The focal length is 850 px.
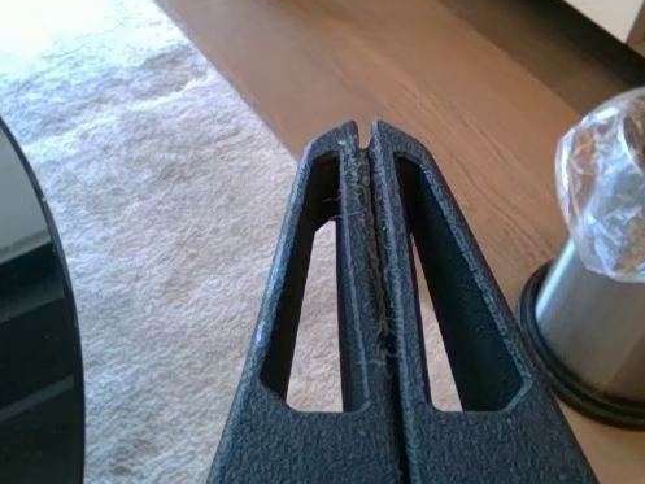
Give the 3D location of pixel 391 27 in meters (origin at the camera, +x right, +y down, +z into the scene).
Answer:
(0.113, -0.351, 1.387)

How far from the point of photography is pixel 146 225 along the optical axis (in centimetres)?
105.4

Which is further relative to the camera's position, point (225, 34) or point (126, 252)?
point (225, 34)

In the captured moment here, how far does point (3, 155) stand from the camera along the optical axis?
479mm

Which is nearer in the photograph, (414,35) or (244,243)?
(244,243)

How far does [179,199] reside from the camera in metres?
1.09

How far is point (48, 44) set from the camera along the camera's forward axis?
49.77 inches

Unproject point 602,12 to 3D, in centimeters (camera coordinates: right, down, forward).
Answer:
(40.5, -33.2, 122.5)

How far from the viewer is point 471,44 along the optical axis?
54.11 inches

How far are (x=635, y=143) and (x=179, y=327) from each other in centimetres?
51.8

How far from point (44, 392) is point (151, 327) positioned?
577mm

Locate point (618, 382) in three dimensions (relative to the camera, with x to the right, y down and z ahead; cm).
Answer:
(31.3, 14.8, 91.7)

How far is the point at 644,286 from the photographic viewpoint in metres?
0.81

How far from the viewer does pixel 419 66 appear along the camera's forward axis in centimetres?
132.5

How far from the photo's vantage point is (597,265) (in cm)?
75.2

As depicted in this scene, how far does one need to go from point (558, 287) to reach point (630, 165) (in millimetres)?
232

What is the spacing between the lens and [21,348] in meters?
0.40

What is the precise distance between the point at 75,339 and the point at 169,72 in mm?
899

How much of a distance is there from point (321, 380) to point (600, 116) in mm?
400

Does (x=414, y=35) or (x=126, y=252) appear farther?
(x=414, y=35)

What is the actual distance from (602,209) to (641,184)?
42mm
